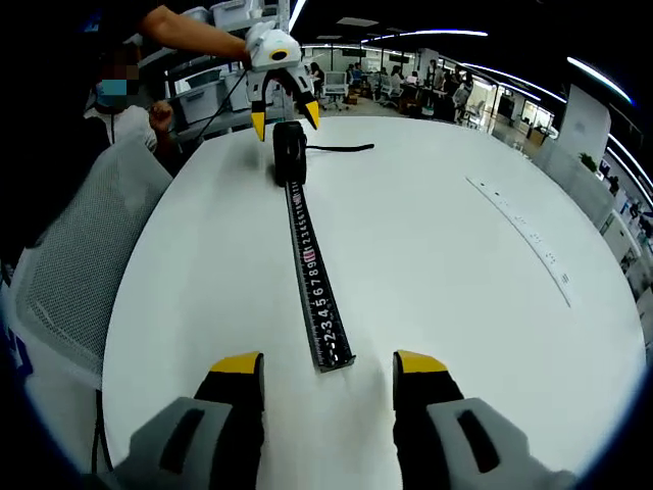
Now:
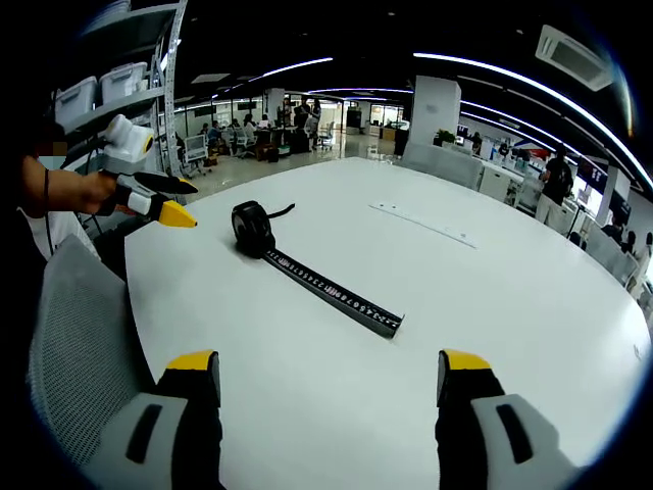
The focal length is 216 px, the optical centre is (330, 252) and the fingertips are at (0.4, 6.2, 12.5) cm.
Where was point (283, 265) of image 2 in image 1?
[293, 202]
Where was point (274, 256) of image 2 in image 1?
[294, 189]
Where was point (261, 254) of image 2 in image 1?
[285, 183]
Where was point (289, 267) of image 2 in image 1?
[296, 206]
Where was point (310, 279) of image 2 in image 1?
[303, 229]
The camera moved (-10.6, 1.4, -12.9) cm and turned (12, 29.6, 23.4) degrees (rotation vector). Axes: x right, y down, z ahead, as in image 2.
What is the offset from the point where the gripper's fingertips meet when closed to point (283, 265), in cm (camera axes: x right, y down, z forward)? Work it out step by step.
Same point in image 1: (293, 202)
Lens distortion: small
With the camera's turn undone = (293, 202) rotated by (-12, -29.6, -23.4) degrees = (145, 291)
Shift in x = 145 - 283 = -138 px
Pixels from centre = 145 - 330 = -185 px
Depth = (focal length * move right - pixels from centre * move ahead) / shift = (216 * (-10.6) - (-185) * (-12.9)) / (-138) = (-2289.6 - 2386.5) / (-138) = -4676.1 / (-138) = 33.9 cm
Right of the camera ~ -7.5 cm
Down from the camera ~ 2.2 cm
From the fingertips = (right, down, depth) - fingertips = (-7.5, 2.2, 33.9) - (0.4, 6.2, 12.5) = (-7.9, -4.0, 21.4) cm
Between the fingers? no
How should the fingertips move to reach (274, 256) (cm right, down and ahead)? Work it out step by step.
Same point in image 1: (294, 189)
Lens distortion: small
With the camera's turn undone = (294, 189) rotated by (-12, -29.6, -23.4) degrees = (141, 276)
Shift in x = 141 - 274 = -133 px
Pixels from centre = 141 - 330 = -189 px
Depth = (focal length * move right - pixels from centre * move ahead) / shift = (216 * (-10.6) - (-189) * (-12.9)) / (-133) = (-2289.6 - 2438.1) / (-133) = -4727.7 / (-133) = 35.5 cm
Right of the camera = (x - centre x) * depth / focal length = (274 - 330) * 35.5 / 216 = -9.2 cm
Down from the camera = (y - centre y) * depth / focal length = (256 - 252) * 35.5 / 216 = 0.7 cm
From the fingertips = (right, down, depth) - fingertips = (-9.2, 0.7, 35.5) - (0.4, 6.2, 12.5) = (-9.6, -5.5, 23.0) cm
Between the fingers? no
